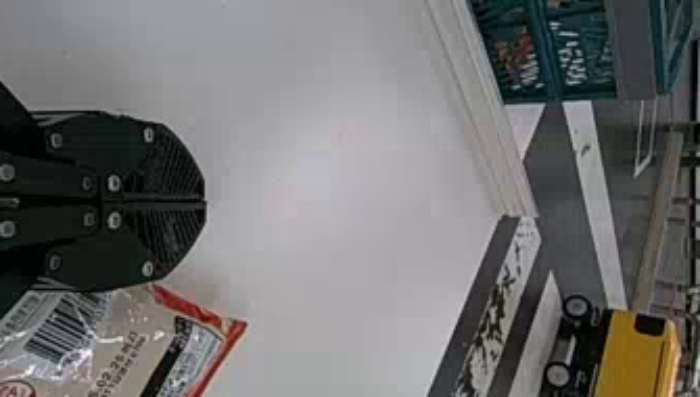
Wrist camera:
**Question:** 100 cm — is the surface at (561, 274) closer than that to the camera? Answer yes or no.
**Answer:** No.

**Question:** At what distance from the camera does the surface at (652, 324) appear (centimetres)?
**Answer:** About 302.4 cm.

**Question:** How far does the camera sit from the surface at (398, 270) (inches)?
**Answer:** The camera is 15.2 in from the surface at (398, 270).

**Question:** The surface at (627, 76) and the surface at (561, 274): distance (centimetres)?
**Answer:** It comes to 324.6 cm.

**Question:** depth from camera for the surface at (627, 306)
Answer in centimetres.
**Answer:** Its depth is about 558.3 cm.

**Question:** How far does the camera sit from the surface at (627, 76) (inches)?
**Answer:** It's about 15.5 in away.

